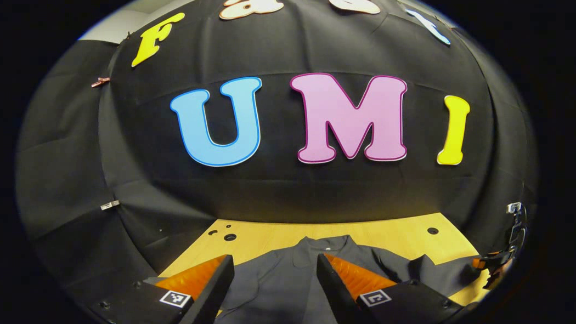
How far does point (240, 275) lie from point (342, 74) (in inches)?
28.55

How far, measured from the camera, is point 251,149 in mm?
555

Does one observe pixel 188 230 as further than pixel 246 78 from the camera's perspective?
Yes

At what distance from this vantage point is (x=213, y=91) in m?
0.491

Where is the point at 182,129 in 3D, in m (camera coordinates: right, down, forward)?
(-0.373, -0.143, 0.541)

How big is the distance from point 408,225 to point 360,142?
1.501 feet

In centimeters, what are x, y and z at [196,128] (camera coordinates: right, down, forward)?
(-31.1, -14.1, 53.7)

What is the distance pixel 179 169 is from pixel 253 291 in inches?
22.41

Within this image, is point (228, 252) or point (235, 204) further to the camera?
point (235, 204)

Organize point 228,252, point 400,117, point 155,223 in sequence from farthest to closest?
point 155,223, point 228,252, point 400,117

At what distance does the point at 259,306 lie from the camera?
0.274m

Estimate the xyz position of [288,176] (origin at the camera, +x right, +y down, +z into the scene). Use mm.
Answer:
(3, 56, 586)

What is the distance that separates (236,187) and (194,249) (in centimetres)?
33.5

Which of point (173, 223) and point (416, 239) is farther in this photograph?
point (173, 223)

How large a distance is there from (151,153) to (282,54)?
66.4 cm

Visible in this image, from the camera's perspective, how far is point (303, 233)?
62.3 centimetres

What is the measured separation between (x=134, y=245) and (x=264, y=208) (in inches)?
27.17

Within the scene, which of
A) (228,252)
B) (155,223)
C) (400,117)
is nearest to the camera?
(400,117)

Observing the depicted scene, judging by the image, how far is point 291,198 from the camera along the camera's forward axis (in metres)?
0.623

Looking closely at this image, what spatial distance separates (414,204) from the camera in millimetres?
564

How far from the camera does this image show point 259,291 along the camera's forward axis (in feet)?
1.076

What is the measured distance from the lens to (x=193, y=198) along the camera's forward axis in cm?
66.6

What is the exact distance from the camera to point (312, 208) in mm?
633
